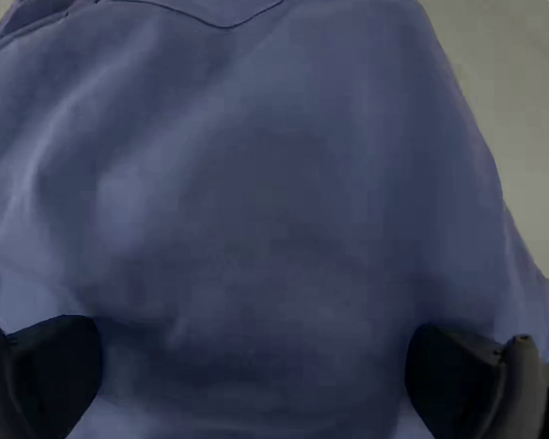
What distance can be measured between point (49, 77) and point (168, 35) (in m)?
0.060

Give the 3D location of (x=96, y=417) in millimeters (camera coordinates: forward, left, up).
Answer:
(72, 62, -74)

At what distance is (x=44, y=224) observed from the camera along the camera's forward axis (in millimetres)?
78

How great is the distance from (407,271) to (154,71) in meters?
0.119

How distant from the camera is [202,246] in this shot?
9.1cm

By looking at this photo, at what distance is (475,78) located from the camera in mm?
140

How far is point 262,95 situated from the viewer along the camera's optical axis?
0.094m

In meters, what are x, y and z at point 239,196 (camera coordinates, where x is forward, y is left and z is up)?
(0.090, 0.011, 0.007)

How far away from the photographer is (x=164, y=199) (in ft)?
0.279

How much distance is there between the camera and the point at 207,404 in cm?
7.7

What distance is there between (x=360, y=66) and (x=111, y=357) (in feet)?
0.473

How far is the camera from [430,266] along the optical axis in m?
0.090

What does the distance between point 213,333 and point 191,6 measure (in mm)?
138

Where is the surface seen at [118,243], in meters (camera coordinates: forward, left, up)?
(0.084, 0.052, -0.009)

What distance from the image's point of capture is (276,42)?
0.101 meters

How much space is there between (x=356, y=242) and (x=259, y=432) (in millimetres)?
73

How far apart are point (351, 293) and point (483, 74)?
0.590 feet

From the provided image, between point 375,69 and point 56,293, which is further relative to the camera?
point 375,69

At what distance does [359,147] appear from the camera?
9.5 cm
